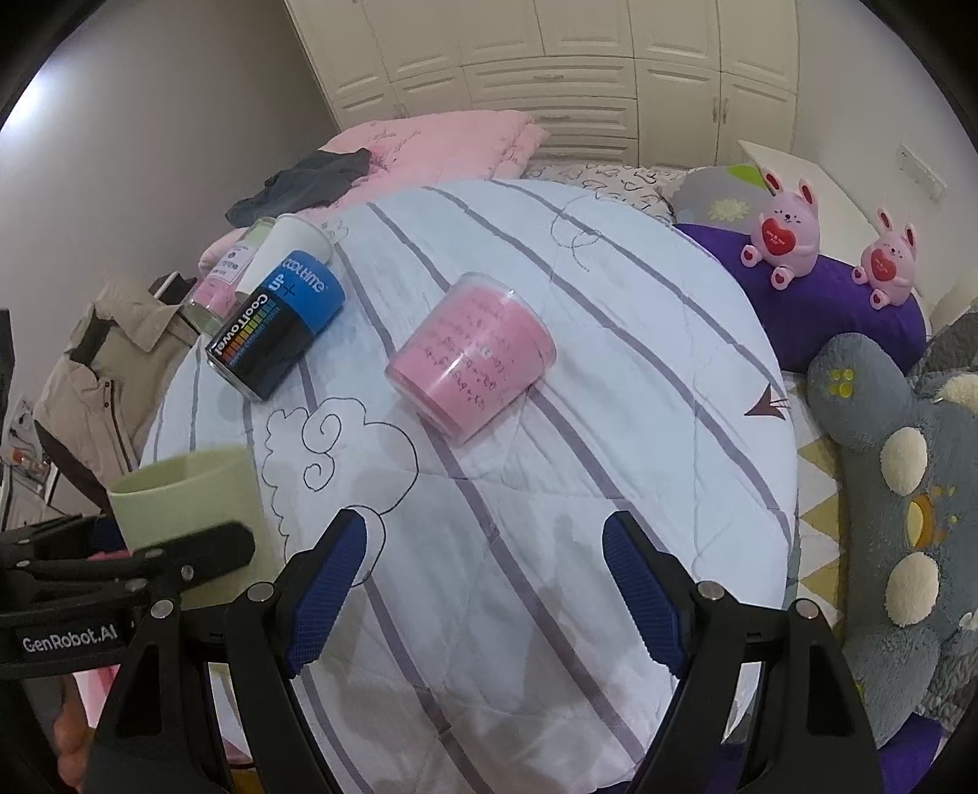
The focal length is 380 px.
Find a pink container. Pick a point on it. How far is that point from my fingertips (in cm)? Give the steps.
Where the fingertips would meet: at (485, 522), depth: about 12.9 cm
Pink container: at (480, 349), depth: about 17.0 cm
Ahead = object depth - fingertip depth = 17.0 - 12.9 = 4.1 cm
Right of the fingertips: about -0.2 cm
Down from the fingertips: about -6.8 cm
Straight-line distance = sqrt(ahead^2 + right^2 + down^2) = sqrt(4.1^2 + (-0.2)^2 + (-6.8)^2) = 7.9 cm
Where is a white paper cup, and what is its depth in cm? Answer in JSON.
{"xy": [293, 233], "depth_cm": 27.9}
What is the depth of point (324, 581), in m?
0.083
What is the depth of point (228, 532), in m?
0.111
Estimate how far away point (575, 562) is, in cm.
15.8
